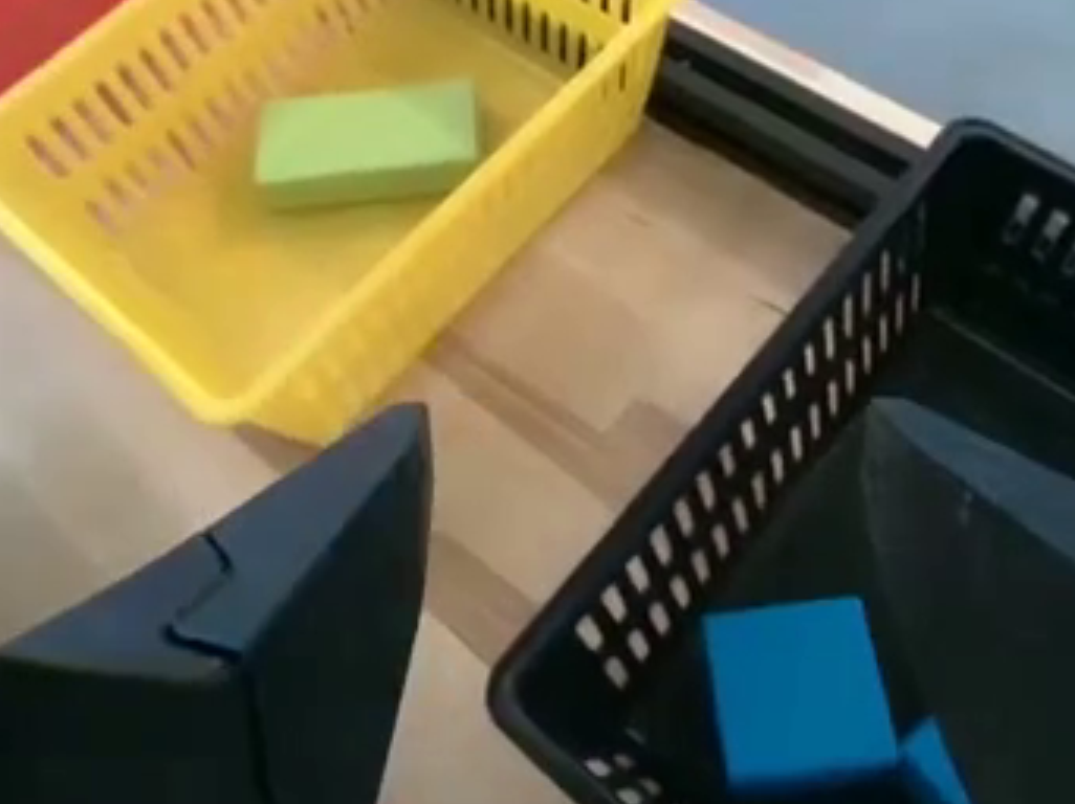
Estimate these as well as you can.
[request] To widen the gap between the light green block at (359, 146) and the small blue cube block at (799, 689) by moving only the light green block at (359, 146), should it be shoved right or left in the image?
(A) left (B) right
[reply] A
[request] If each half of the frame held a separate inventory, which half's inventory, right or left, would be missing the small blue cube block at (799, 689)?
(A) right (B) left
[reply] B
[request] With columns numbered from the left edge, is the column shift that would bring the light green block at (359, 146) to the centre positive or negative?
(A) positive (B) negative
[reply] A
